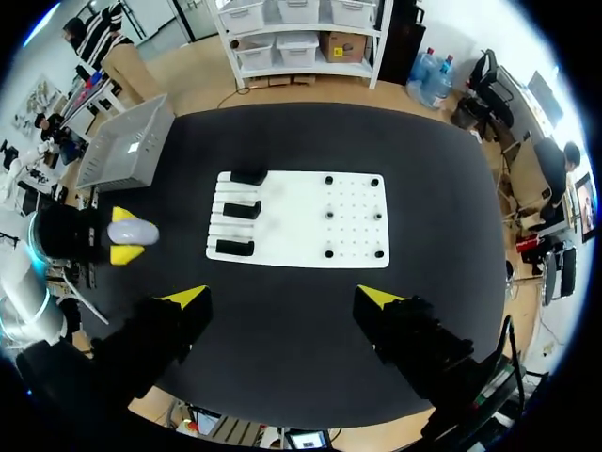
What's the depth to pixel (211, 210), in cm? 33.8cm
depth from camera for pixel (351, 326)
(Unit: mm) 267mm
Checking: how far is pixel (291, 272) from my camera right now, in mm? 298mm
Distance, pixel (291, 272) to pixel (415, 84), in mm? 1870mm
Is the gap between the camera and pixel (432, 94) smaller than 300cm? Yes
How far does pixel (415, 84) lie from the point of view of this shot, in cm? 116.1cm
